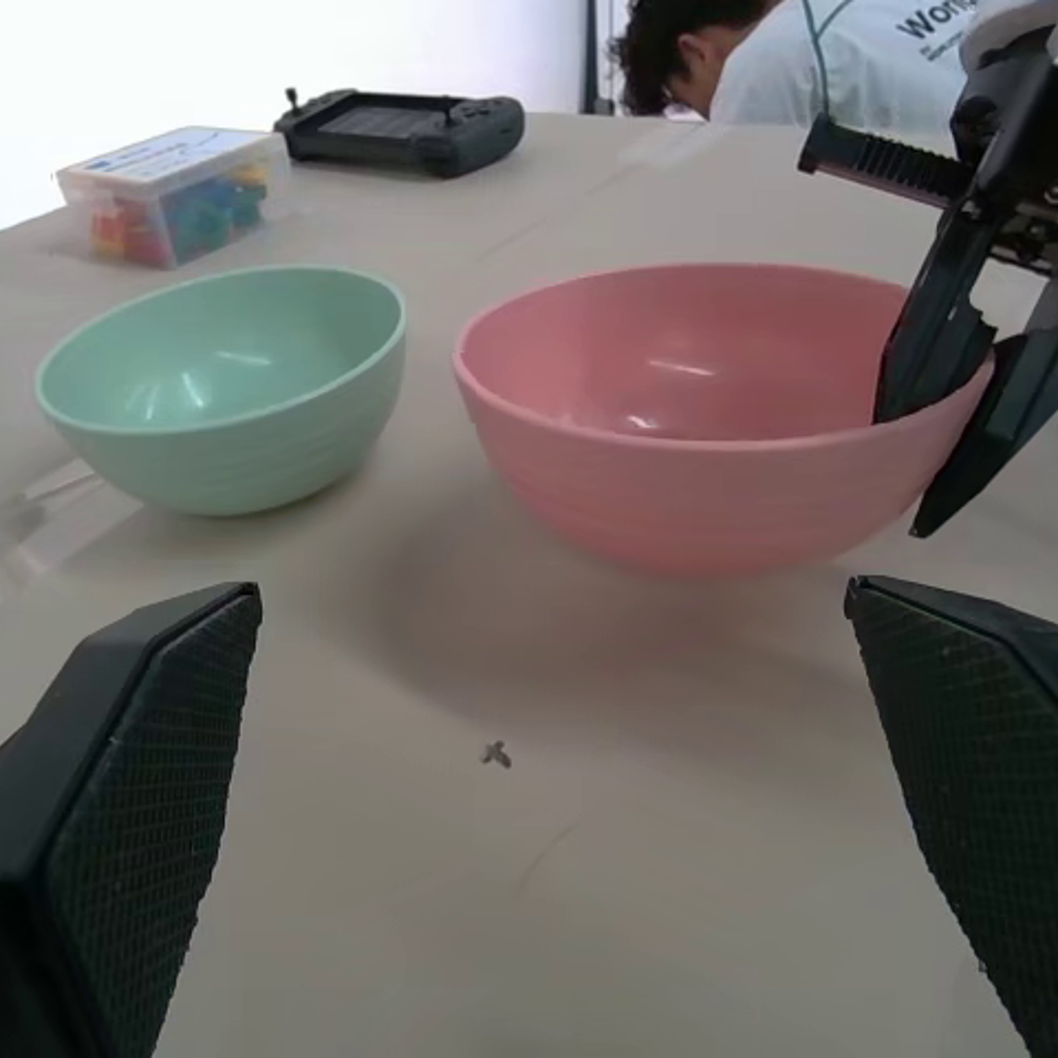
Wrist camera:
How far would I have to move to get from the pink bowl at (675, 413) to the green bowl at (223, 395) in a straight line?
19.1 cm
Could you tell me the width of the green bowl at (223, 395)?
11.4 cm
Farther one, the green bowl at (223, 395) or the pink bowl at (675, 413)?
the green bowl
